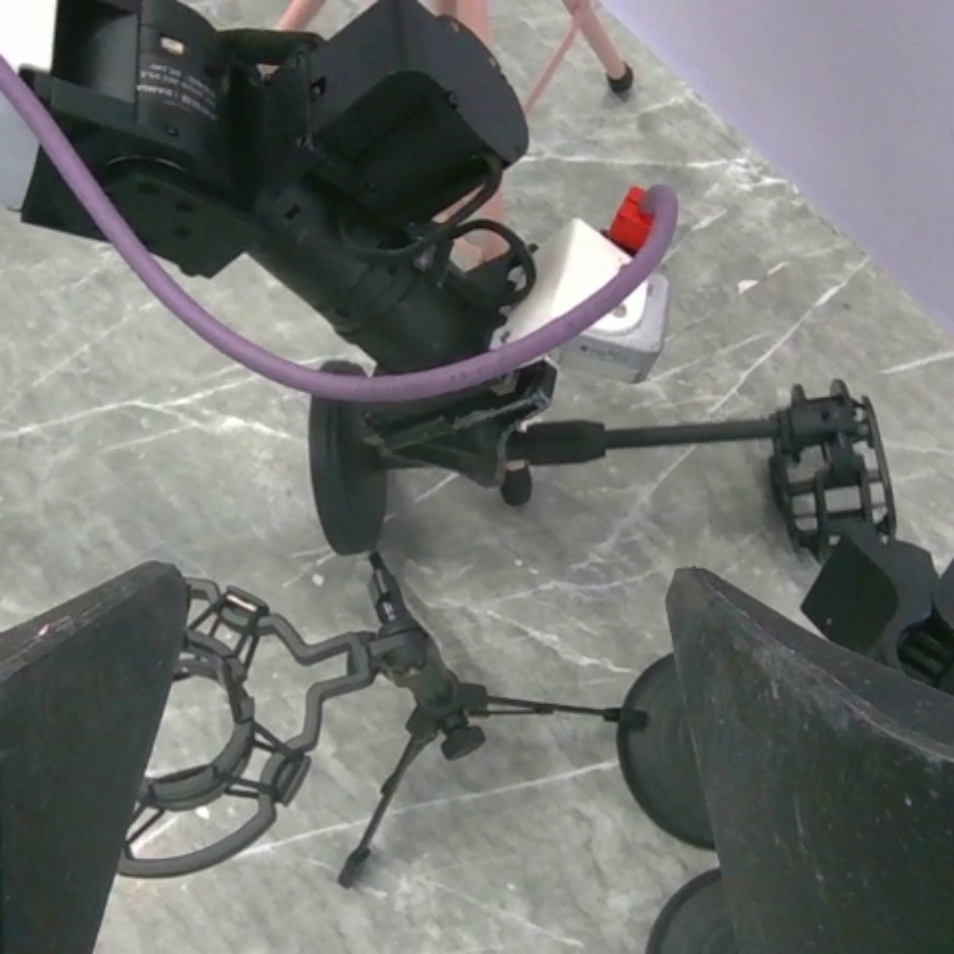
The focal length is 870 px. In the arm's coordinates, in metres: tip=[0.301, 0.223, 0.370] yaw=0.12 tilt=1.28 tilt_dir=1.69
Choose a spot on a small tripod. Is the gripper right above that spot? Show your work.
Small tripod: pixel (454, 700)
Spot straight below the gripper: (442, 750)
Gap right in the image ≈ 0.006 m
Gap up in the image ≈ 0.021 m
Image right, in the arm's axes = (cos(yaw), sin(yaw)) = (cos(0.12), sin(0.12)) = (0.993, 0.120)
Image up, in the arm's axes = (-sin(yaw), cos(yaw)) = (-0.120, 0.993)
Move = gap right · image right + gap up · image up = 0.006 · (0.993, 0.120) + 0.021 · (-0.120, 0.993) = (0.003, 0.022) m
Goal = tip + move = (0.301, 0.223) + (0.003, 0.022) = (0.304, 0.245) m
Distance to move = √(0.003² + 0.022²) = 0.022 m
Lined up (within 0.02 m)? 0.022 ≥ 0.02, so no
